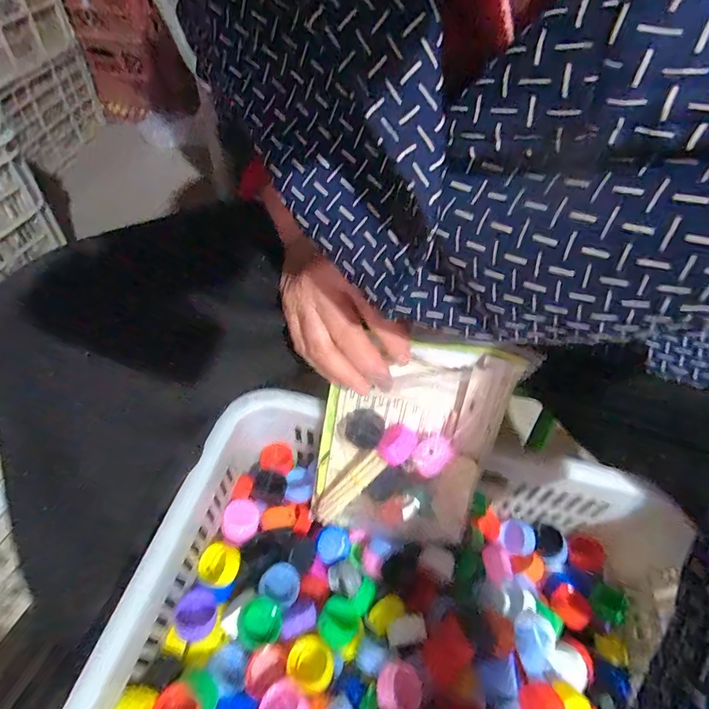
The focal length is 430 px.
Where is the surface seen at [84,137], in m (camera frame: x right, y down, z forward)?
(-0.770, -0.619, 1.224)

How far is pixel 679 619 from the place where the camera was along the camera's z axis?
174 mm

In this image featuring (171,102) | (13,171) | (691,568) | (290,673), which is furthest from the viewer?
(171,102)

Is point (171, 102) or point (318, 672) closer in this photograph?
point (318, 672)

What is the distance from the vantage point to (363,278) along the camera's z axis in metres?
0.217

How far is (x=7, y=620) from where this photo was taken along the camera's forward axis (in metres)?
0.378

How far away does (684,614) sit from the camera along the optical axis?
0.173 meters

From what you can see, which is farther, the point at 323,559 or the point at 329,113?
the point at 323,559

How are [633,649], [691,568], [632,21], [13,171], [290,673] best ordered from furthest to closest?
[13,171]
[633,649]
[290,673]
[691,568]
[632,21]

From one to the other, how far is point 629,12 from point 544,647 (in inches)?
16.55

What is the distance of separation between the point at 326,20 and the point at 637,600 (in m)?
0.487

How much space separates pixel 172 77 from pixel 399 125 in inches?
57.17

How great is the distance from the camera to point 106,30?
1170 mm

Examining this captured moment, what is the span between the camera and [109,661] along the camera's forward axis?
0.271 meters

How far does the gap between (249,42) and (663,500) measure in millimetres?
418

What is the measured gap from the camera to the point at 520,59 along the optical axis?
13.5 cm

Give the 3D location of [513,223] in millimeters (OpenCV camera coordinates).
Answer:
(60, -49, 162)

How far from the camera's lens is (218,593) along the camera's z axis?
1.189 feet

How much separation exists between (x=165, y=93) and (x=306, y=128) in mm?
1375

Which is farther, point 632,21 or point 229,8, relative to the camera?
point 229,8

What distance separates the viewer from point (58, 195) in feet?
3.698

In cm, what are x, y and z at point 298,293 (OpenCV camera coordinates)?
(-3.8, -4.2, 29.2)

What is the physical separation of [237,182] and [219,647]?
0.363 metres
